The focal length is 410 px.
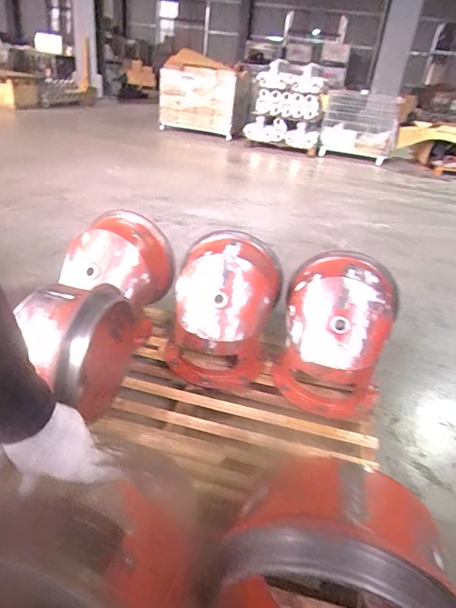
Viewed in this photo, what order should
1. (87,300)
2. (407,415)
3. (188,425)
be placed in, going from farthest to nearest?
(407,415) → (188,425) → (87,300)

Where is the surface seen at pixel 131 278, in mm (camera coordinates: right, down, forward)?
(-306, -80, 1312)

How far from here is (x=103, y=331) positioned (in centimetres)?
119.3

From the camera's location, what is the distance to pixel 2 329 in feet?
1.366

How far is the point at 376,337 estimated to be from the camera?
1.174 metres

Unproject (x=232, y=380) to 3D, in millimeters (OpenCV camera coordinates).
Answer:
(14, 232, 1254)

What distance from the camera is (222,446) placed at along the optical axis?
1.052 meters

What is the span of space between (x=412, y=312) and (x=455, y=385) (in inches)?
20.06

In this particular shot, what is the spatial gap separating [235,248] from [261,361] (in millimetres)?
369

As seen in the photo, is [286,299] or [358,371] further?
[286,299]

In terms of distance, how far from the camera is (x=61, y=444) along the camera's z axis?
0.488 m

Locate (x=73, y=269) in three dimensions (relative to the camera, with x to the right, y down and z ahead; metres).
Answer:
(-0.487, -0.108, 1.299)

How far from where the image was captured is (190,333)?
121.6 centimetres

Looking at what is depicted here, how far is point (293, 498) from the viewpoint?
1.912 ft

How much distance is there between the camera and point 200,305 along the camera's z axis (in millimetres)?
1229

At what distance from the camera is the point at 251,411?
117.0 cm

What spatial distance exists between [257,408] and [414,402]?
59.9cm

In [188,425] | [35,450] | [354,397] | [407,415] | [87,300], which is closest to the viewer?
[35,450]

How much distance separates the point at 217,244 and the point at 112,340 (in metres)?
0.434

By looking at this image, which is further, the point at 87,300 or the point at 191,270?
the point at 191,270

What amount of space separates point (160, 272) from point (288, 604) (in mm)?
968

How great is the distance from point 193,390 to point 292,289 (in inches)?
17.16
